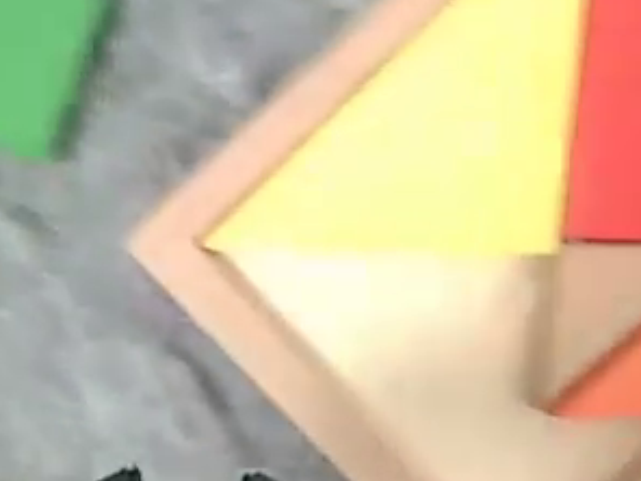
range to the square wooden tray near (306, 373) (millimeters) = 195
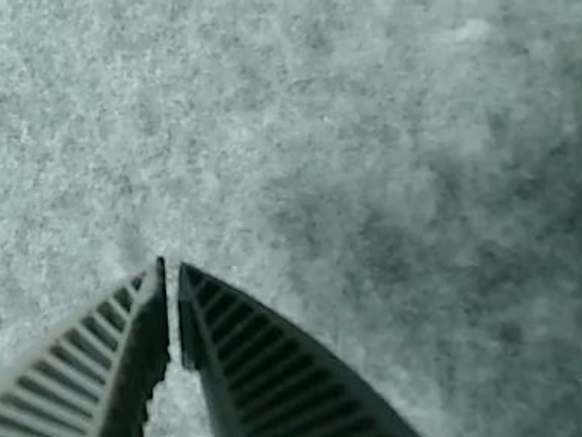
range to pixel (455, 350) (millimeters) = 131
